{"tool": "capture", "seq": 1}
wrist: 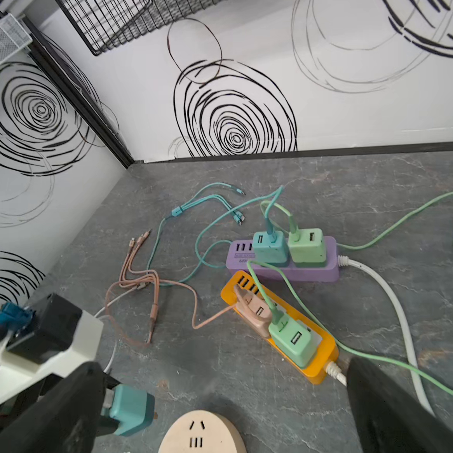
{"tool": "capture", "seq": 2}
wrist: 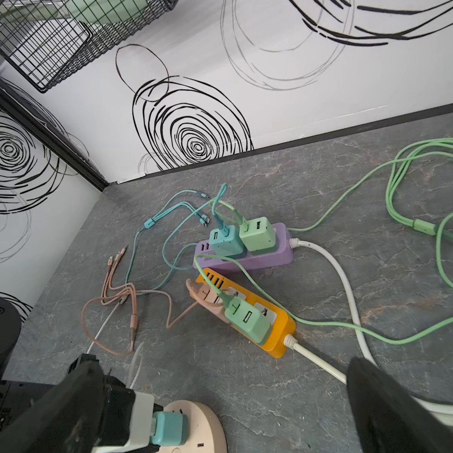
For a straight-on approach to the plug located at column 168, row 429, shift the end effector 5.5 centimeters left and 21.0 centimeters down.
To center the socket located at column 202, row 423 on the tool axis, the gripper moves 2.2 centimeters left and 23.3 centimeters down.
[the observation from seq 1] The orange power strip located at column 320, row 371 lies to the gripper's right.
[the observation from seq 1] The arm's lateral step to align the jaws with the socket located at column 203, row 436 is 2.0 centimeters left.
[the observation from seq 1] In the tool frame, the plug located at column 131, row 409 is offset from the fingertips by 8.5 centimeters left, 17.0 centimeters down and 8.4 centimeters forward.
